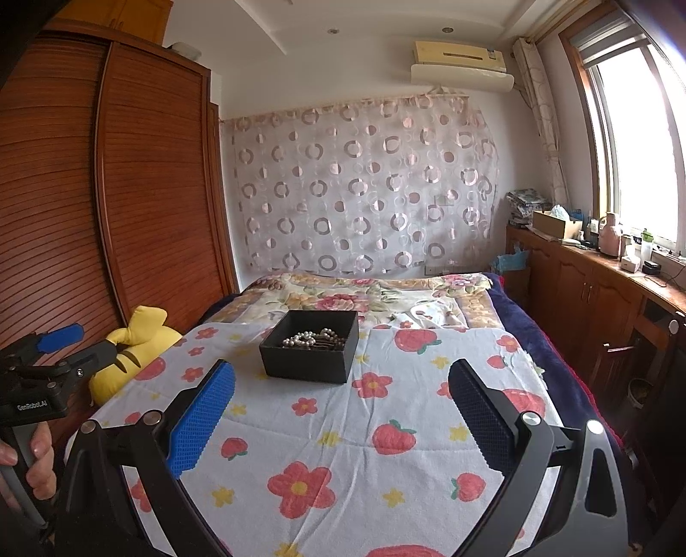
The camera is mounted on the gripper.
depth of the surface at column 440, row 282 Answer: 4.5 ft
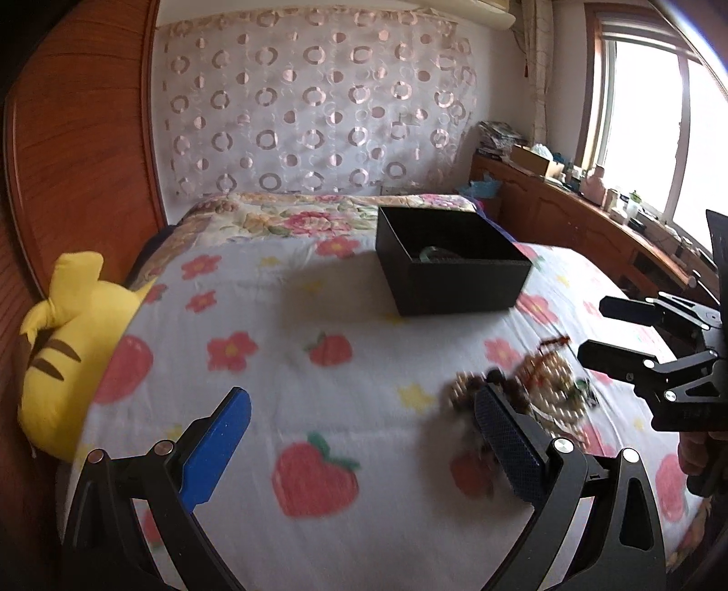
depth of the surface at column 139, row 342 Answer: 0.6 ft
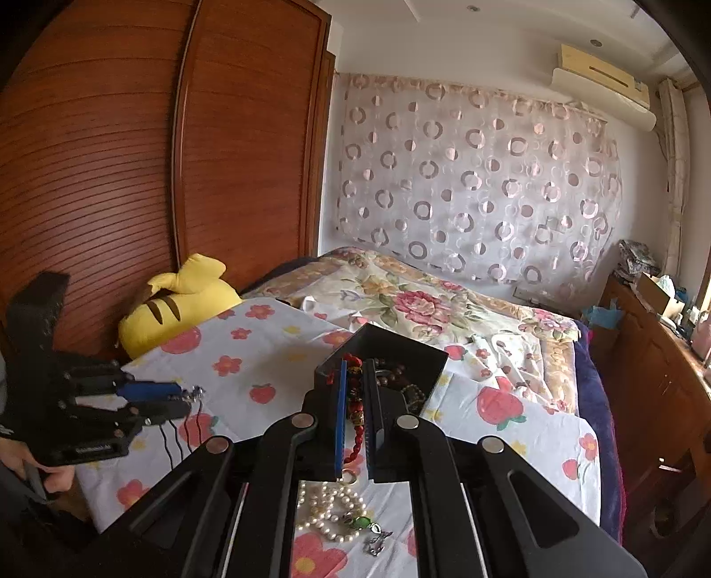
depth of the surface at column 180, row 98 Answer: 1.8 ft
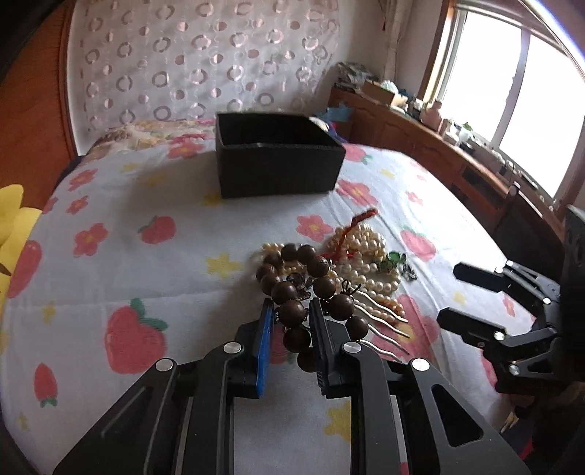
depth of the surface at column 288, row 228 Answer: 0.7 ft
